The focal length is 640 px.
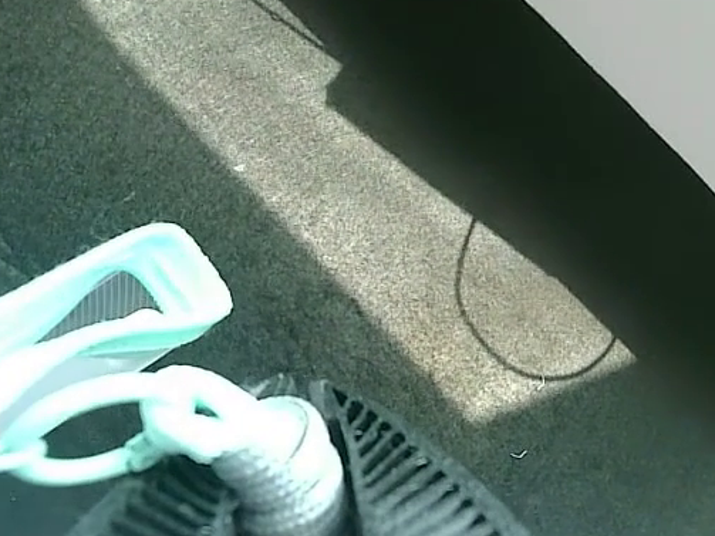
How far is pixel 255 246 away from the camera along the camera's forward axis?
322 mm

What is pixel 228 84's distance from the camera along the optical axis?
342 mm

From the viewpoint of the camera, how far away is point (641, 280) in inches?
14.77

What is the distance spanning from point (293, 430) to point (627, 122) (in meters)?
0.360

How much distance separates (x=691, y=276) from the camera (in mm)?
384

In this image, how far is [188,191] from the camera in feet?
1.054

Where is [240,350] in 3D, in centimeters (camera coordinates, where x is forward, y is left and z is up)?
(30.7, 5.6, -4.0)

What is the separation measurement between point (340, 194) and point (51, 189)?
0.141m

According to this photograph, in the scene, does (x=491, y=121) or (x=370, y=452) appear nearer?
(x=370, y=452)

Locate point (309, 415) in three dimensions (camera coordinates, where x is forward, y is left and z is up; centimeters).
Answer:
(11.1, 0.8, -2.6)

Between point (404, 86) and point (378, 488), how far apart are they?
0.303 meters

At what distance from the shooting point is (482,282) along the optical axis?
1.147 ft

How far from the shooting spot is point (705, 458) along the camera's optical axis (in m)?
0.357

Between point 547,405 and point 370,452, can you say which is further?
point 547,405

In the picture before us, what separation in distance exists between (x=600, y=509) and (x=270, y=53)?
29.6cm

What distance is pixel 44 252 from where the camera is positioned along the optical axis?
0.296 meters

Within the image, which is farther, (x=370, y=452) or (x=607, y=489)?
(x=607, y=489)

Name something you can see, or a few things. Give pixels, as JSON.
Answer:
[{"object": "thin black cable", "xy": [478, 336]}, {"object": "grey pull cord", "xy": [294, 485]}]
